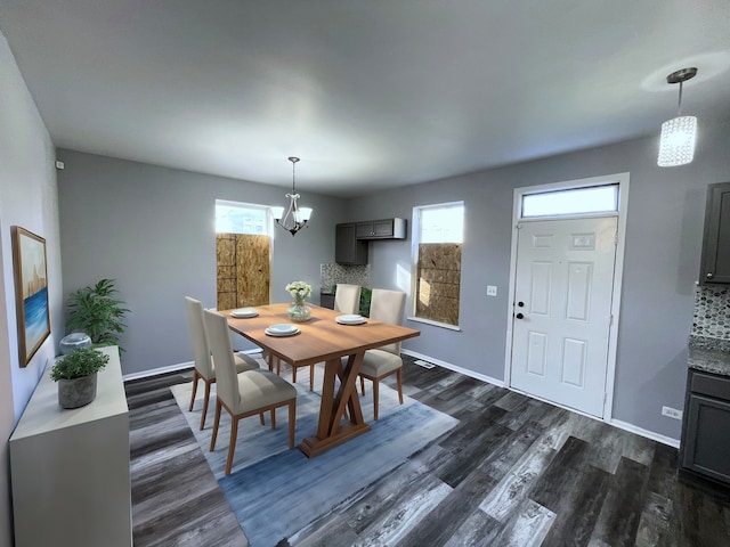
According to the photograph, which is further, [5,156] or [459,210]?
[459,210]

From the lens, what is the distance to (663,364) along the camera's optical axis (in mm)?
2535

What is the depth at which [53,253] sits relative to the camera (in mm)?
2689

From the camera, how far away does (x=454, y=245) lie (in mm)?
4105

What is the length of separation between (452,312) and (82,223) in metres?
4.42

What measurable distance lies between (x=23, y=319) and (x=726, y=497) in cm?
423

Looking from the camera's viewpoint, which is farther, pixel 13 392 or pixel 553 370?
pixel 553 370

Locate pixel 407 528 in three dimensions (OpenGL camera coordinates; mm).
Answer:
(238, -1418, -1692)

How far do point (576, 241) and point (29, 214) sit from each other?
13.9 ft

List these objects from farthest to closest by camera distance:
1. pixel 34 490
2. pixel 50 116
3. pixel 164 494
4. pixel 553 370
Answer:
pixel 553 370 > pixel 50 116 > pixel 164 494 > pixel 34 490

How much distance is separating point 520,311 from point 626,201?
1.40m

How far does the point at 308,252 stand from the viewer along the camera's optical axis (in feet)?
16.6

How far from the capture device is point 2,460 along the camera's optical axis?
3.91 feet

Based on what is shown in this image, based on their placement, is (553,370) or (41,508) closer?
(41,508)

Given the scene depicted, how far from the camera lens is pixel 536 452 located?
7.80 ft

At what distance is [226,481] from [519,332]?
10.1ft

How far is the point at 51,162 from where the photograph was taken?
9.15ft

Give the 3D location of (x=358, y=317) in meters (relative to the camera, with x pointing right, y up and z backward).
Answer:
(-0.06, -0.44, -3.03)

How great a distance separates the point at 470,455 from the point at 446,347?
186cm

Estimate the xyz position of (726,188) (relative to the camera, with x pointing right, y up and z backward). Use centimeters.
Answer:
(244, 58, -206)

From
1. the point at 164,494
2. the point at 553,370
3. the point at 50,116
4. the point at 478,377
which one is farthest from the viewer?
the point at 478,377

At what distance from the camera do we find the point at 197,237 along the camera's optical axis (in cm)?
396

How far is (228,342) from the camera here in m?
2.04
